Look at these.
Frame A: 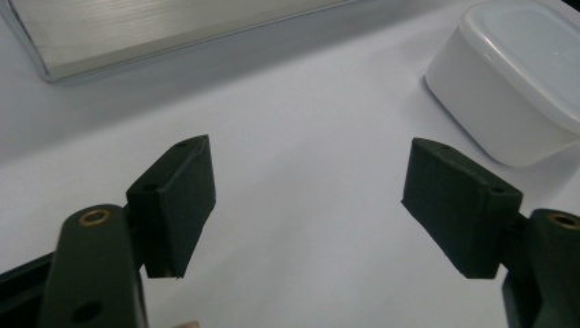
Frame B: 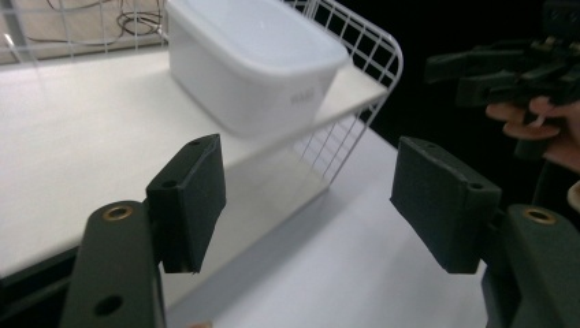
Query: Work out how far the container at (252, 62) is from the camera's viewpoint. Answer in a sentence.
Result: The container at (252, 62) lies at roughly 19.3 centimetres from the camera.
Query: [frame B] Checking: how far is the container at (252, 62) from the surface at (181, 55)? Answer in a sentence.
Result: distance from the container at (252, 62) to the surface at (181, 55) is roughly 8.5 centimetres
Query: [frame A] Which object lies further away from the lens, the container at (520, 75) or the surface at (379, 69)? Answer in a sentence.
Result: Of the container at (520, 75) and the surface at (379, 69), the more remote from the camera is the surface at (379, 69).
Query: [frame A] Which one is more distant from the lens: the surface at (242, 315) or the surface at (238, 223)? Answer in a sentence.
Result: Comparing how far the surface at (242, 315) and the surface at (238, 223) are from the camera, the farther is the surface at (238, 223).
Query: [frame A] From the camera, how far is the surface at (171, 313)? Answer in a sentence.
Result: The depth of the surface at (171, 313) is 13.9 centimetres.
